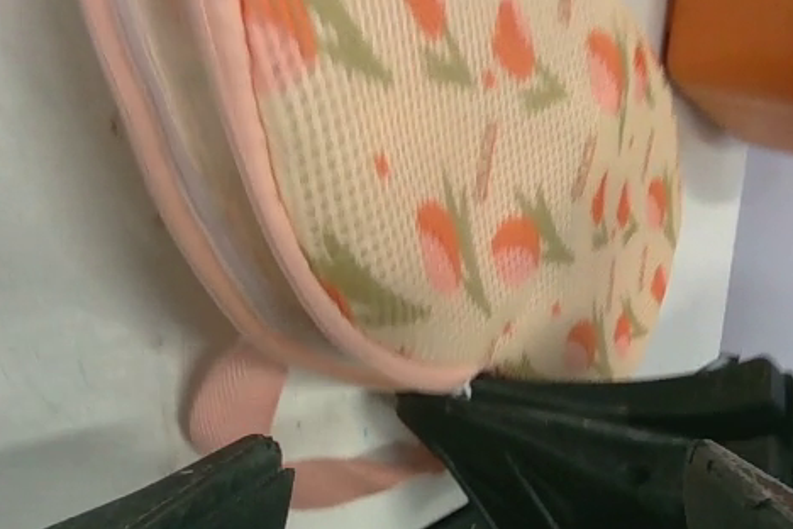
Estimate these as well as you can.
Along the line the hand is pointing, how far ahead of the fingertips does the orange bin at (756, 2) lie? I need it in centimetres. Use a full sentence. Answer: Along the gripper's pointing direction, the orange bin at (756, 2) lies ahead of the fingertips by 33.0 cm.
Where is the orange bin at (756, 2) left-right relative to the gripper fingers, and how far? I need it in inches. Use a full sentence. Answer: The sideways correction needed to align the end effector with the orange bin at (756, 2) is 5.5 in right.
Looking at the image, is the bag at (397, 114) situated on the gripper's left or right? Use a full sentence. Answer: With respect to the fingers, the bag at (397, 114) is located on the left.
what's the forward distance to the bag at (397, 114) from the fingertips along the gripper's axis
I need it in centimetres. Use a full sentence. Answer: The fingertips would draw even with the bag at (397, 114) after a forward move of 6.8 cm.
